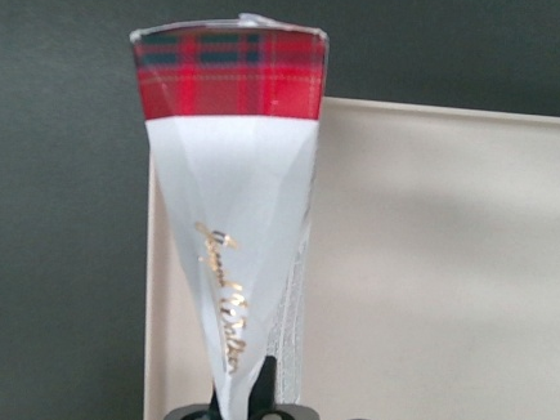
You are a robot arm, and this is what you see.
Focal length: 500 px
Quick sanity check: the spot at (x=26, y=334) more than 20 cm out from the camera?
[A] No
[B] Yes
B
How far back from the lens is the red cookie box at (x=234, y=227)?
[A] 11.7 cm
[B] 21.8 cm
[C] 3.3 cm
[D] 6.2 cm
A
How far from the camera would you say the spot at (x=41, y=281) is?
[A] 28.4 cm
[B] 83.4 cm
[C] 48.6 cm
A
